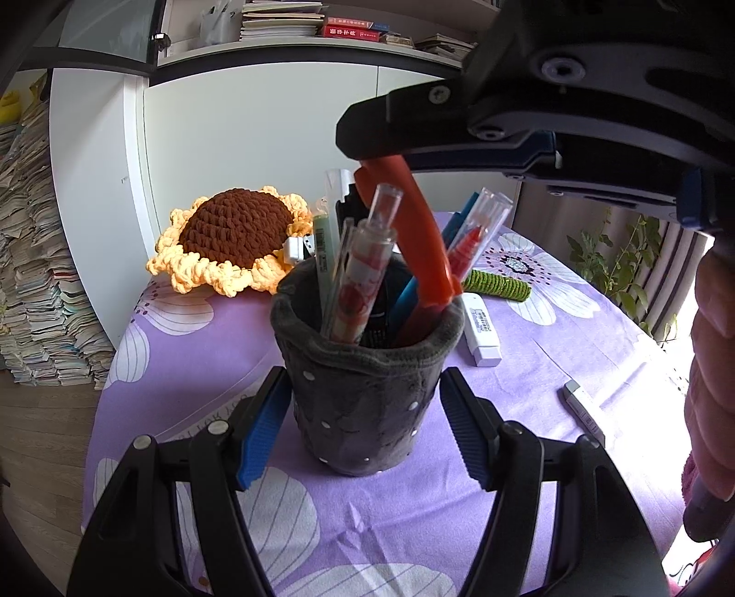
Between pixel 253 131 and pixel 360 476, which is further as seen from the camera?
pixel 253 131

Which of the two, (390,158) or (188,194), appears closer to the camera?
(390,158)

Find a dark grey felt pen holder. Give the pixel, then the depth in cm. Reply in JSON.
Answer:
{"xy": [367, 390], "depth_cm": 8.2}

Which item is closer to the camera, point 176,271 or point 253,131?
point 176,271

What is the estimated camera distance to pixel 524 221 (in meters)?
0.867

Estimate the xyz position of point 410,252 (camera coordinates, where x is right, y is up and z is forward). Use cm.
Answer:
(1.2, 1.4, 8.2)

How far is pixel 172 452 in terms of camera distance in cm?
6.3

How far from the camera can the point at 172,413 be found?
147mm

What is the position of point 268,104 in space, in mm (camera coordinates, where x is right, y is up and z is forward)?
(-207, 405, 451)

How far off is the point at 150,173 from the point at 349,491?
668 mm

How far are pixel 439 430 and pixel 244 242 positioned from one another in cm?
22.6

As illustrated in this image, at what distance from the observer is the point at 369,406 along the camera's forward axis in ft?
0.287

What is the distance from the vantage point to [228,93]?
15.84 inches

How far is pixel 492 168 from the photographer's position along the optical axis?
0.076 meters

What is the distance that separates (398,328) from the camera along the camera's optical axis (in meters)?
0.104

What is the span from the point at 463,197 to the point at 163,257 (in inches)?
30.08

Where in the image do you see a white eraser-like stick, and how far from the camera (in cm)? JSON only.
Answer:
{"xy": [480, 325], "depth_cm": 21.9}

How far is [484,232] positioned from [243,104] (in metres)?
0.592

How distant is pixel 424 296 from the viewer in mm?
86
